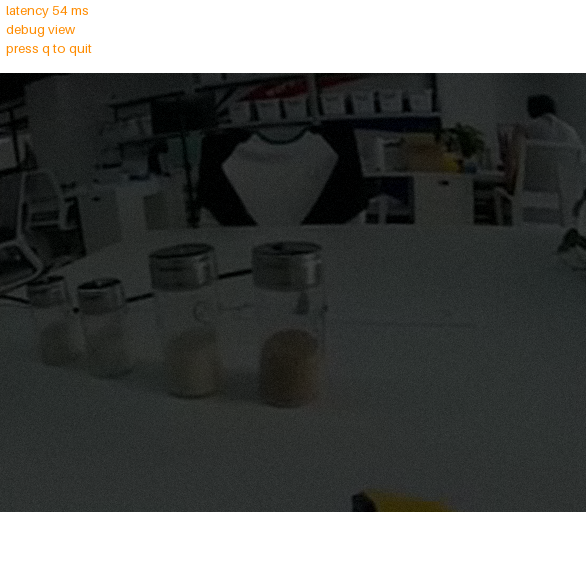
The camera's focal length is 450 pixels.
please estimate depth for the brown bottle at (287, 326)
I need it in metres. 0.34 m
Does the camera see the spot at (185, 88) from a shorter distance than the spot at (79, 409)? Nope
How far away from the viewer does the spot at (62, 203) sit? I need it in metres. 3.26 m
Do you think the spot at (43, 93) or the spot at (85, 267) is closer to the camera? The spot at (85, 267)
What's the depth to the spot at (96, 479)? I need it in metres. 0.27 m
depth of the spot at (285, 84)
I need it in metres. 4.94 m
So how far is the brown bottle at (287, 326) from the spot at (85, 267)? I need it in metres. 0.67 m
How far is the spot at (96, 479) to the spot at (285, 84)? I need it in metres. 5.34 m
